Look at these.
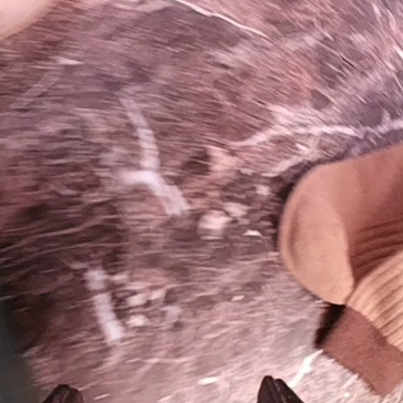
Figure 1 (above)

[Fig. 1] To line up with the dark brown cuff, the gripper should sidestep right.
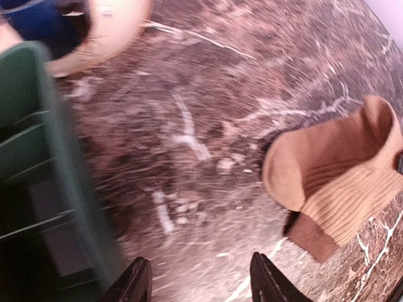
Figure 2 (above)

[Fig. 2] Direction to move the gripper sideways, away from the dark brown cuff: left.
